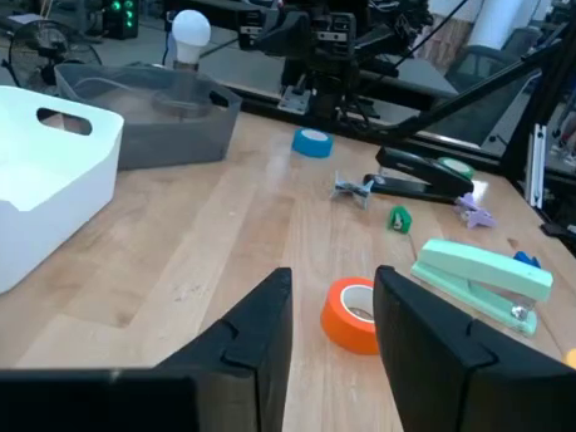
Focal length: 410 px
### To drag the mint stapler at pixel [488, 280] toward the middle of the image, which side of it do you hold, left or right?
Left.

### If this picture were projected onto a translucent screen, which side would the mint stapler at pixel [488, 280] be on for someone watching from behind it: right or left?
Left.

